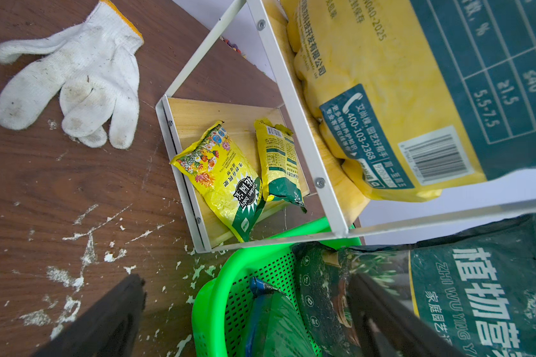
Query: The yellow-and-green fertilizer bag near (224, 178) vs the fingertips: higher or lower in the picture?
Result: higher
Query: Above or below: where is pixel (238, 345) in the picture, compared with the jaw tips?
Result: below
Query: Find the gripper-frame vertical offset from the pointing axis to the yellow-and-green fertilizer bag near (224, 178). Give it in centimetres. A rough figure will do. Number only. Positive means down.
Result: 6
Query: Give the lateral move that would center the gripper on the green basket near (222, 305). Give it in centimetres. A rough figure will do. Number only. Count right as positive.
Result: -2
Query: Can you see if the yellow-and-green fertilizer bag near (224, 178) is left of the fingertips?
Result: yes
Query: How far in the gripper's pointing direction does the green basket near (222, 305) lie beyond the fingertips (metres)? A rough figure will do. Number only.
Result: 0.05
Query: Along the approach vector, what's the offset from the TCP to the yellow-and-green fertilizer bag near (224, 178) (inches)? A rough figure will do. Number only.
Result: 7
